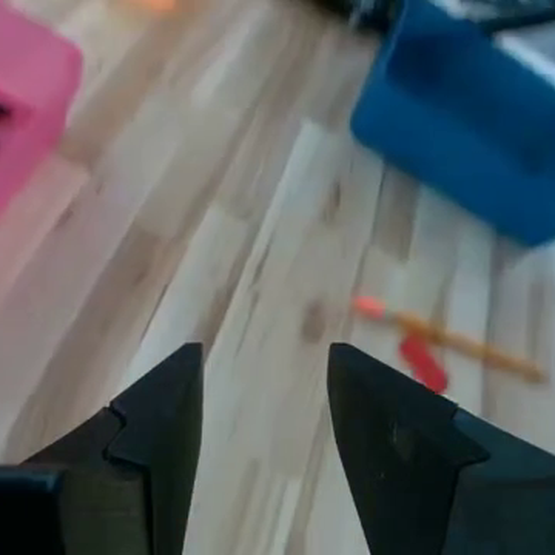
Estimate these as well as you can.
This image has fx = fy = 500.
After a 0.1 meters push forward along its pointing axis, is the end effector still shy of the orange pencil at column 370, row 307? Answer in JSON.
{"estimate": true}
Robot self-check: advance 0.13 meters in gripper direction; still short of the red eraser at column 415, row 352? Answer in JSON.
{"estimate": true}
